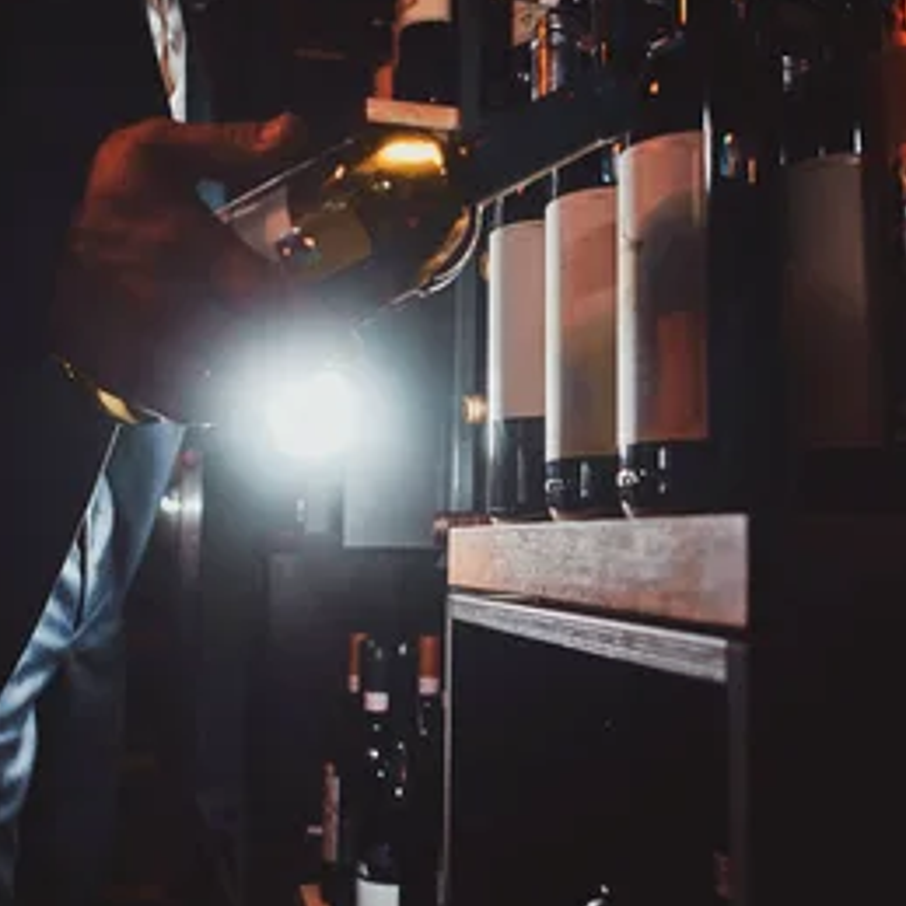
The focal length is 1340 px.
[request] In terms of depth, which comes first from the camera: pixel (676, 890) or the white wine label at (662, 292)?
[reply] the white wine label at (662, 292)
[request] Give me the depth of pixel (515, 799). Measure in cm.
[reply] 79.9 centimeters
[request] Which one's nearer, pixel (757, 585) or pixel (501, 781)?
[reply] pixel (757, 585)
